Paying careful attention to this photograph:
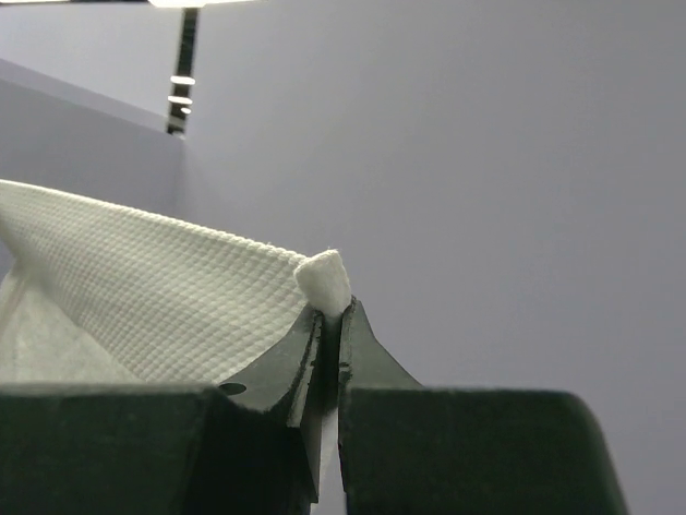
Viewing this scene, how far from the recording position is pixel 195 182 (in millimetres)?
827

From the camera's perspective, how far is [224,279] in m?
0.17

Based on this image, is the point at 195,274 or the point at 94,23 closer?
the point at 195,274

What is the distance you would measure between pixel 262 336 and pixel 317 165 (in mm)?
584

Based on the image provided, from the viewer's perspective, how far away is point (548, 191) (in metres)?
0.55

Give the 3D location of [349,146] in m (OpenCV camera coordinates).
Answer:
(0.011, -0.177, 0.685)

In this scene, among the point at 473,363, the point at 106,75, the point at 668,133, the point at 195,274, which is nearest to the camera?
the point at 195,274

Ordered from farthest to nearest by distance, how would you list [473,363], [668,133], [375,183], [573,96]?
[375,183] → [473,363] → [573,96] → [668,133]

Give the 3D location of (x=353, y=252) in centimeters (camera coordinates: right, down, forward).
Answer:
(1.8, -0.8, 69.0)

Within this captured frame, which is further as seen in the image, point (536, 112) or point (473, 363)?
point (473, 363)

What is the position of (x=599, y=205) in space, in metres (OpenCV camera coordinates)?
(0.321, -0.065, 0.527)

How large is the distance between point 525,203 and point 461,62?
218mm

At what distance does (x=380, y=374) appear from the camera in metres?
0.08

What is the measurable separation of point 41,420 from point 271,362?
0.06m

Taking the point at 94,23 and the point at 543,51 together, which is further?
the point at 94,23

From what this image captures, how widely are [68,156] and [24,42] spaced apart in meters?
0.64

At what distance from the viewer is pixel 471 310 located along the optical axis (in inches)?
24.10

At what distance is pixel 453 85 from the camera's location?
0.61 metres

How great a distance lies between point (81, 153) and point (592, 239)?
0.78 metres

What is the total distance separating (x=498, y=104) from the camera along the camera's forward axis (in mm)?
577

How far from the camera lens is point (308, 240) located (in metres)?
0.72

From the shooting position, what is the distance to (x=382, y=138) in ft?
2.16

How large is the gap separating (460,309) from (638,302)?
0.22m
